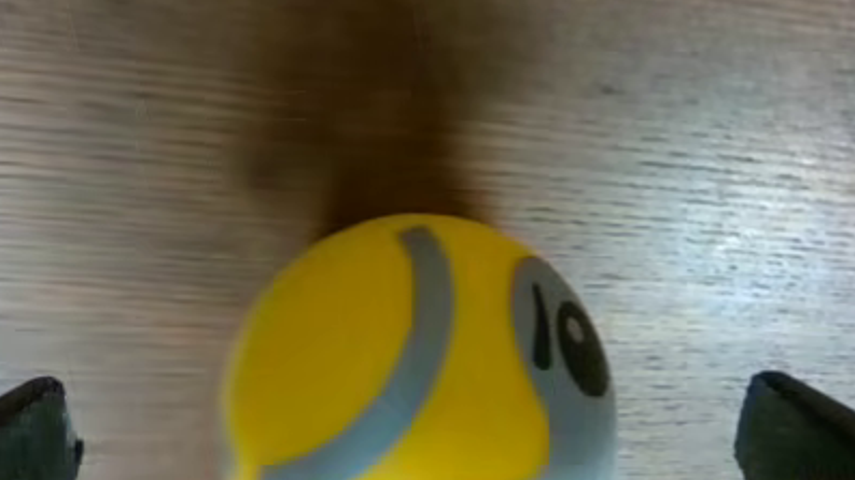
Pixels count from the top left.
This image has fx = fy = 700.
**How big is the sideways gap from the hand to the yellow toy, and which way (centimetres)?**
0.2 centimeters right

